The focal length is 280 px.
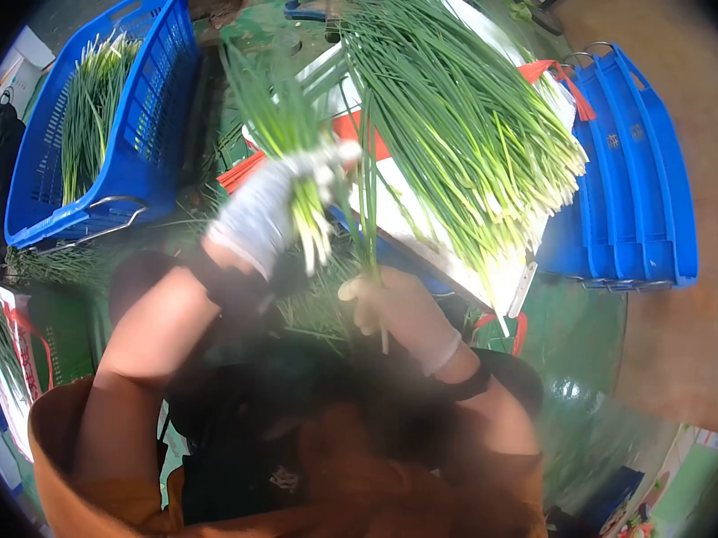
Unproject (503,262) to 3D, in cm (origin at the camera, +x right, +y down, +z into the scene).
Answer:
(21.0, -1.0, 36.4)

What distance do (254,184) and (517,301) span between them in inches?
13.63

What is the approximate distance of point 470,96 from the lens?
321 mm

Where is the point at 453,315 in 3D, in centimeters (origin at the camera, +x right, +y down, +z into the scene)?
(25.3, 12.5, 70.7)

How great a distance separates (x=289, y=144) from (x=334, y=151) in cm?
4.7

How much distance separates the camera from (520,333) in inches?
30.21

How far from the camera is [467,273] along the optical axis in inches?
13.56

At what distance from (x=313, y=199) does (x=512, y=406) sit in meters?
0.30

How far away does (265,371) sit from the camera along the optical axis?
1.058 feet

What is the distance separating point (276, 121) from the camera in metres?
0.24

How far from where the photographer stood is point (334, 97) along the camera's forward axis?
1.172 feet

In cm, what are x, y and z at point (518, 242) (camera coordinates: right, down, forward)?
(23.6, -4.0, 35.8)

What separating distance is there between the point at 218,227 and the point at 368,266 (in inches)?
5.85

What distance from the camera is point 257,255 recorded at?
210 mm

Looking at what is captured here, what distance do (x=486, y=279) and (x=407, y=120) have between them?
9.81 inches

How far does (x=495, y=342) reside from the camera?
2.461ft

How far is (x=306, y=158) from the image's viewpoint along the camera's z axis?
0.721 feet
